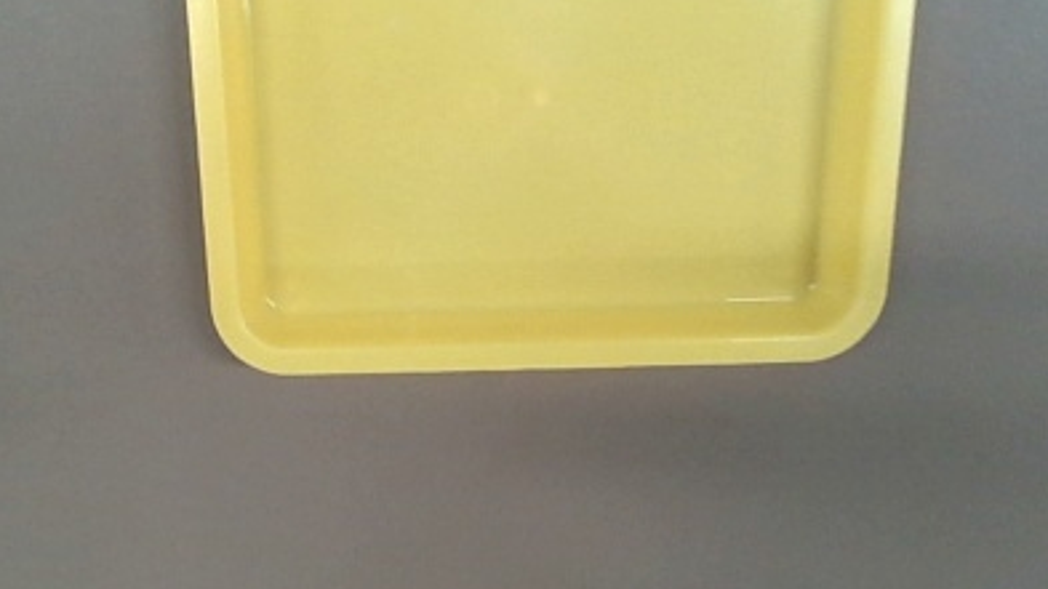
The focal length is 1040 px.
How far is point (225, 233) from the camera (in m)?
0.506
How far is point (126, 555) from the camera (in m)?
0.578
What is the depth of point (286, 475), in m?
0.563
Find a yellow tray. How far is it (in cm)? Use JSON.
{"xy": [548, 62], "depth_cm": 50.4}
